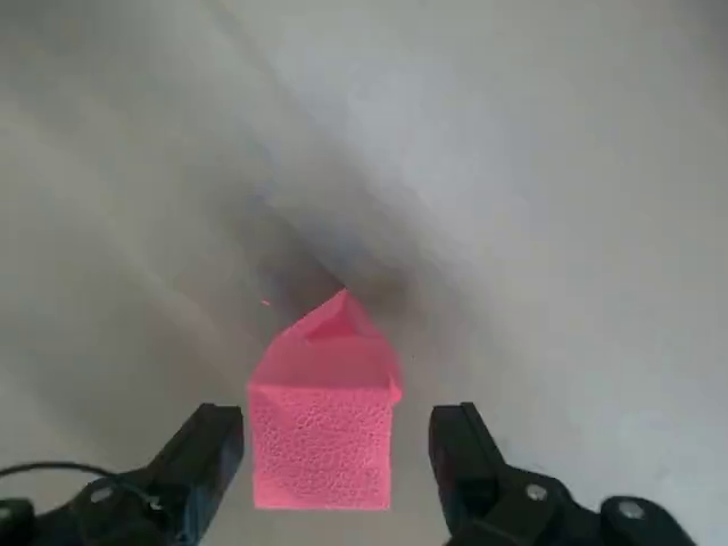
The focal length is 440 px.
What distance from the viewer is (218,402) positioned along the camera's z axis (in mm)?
316

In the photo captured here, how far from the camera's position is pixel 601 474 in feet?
1.065

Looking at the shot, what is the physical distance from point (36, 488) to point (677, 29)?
54.1 centimetres

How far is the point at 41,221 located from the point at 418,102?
0.847 ft

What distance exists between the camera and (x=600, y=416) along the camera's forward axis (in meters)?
0.315

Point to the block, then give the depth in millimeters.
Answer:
[324,415], 182 millimeters

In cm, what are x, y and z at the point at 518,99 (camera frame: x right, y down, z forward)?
(9.3, -11.0, 27.0)

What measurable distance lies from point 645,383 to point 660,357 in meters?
0.021

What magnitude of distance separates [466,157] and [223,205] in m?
0.159

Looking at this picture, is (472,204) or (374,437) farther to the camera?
(472,204)

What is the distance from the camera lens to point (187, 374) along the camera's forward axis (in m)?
0.312

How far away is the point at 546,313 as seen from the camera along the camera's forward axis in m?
0.298

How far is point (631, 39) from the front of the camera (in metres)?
0.262

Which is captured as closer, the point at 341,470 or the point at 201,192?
the point at 341,470

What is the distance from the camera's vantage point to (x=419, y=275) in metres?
0.294

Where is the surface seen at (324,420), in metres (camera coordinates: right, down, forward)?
(-0.018, 0.059, 0.182)

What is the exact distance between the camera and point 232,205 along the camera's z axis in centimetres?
28.6

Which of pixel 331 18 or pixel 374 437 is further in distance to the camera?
pixel 331 18
